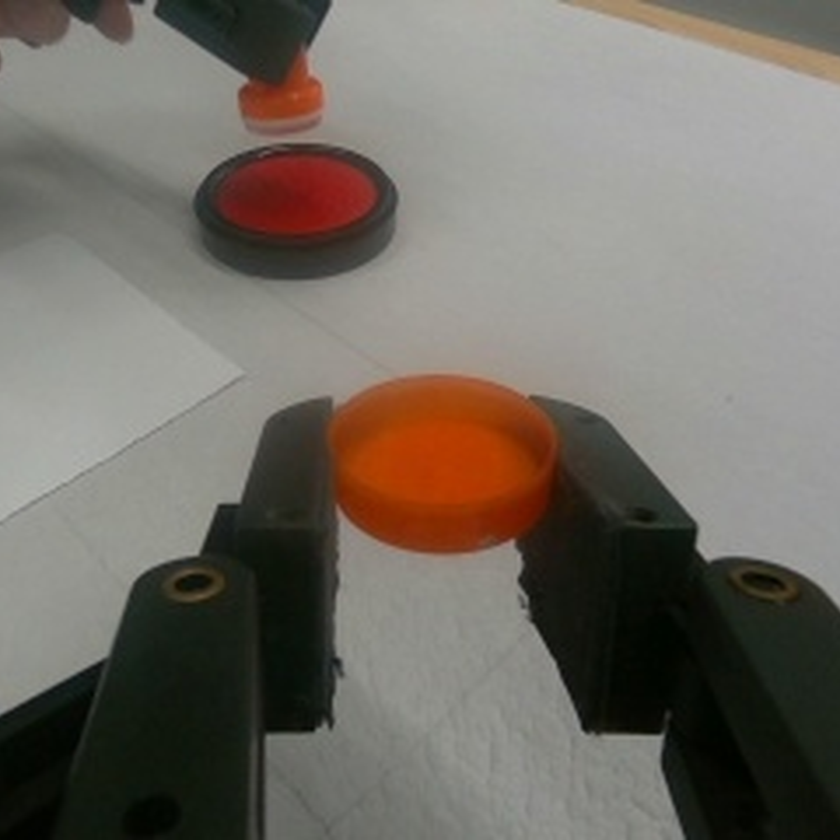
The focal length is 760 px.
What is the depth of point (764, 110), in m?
0.333
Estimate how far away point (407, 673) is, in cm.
15.2
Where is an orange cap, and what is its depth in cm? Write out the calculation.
Pixel: (278, 106)
Edges: (245, 124), (321, 81)
Size in pixels = sqrt((321 - 245)^2 + (124 - 81)^2) = 87 px
Actual size: about 2.6 cm
Distance = focal length * actual size / size in pixels = 760 * 2.6 / 87 = 22.7 cm
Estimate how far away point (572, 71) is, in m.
0.362
